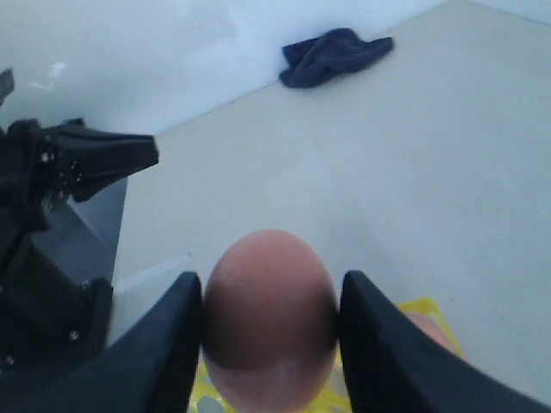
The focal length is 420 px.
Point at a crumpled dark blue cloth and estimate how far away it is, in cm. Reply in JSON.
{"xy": [336, 56], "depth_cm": 73.6}
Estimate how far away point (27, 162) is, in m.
0.323
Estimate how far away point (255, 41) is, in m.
0.779
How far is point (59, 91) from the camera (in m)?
0.758
